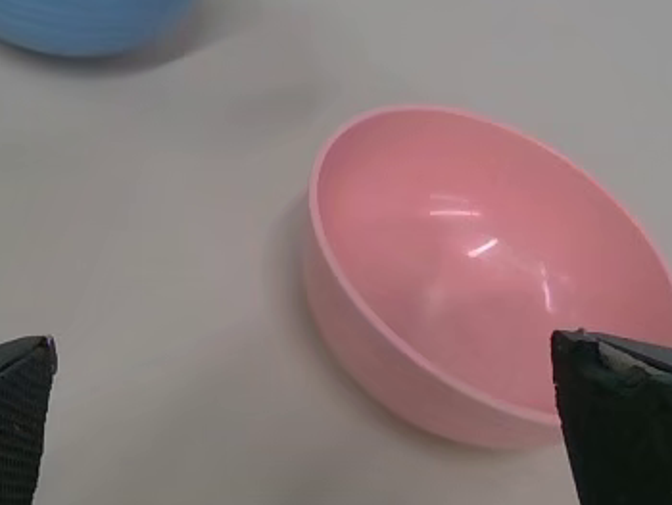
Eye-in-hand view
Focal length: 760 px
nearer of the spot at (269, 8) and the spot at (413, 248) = spot at (413, 248)
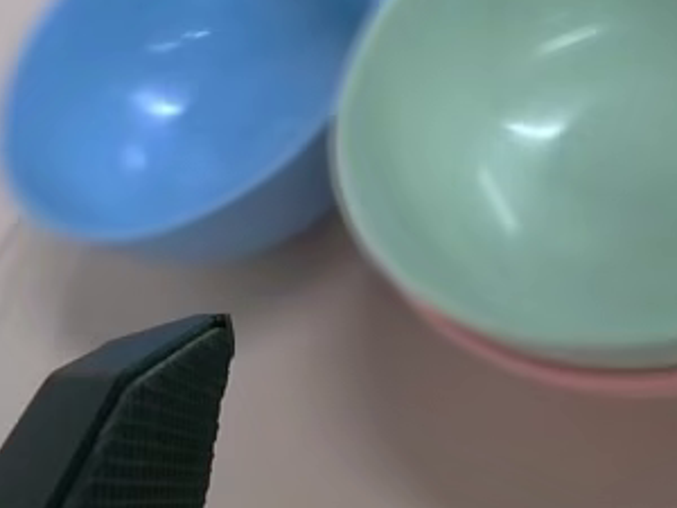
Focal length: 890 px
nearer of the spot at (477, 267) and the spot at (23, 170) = spot at (477, 267)
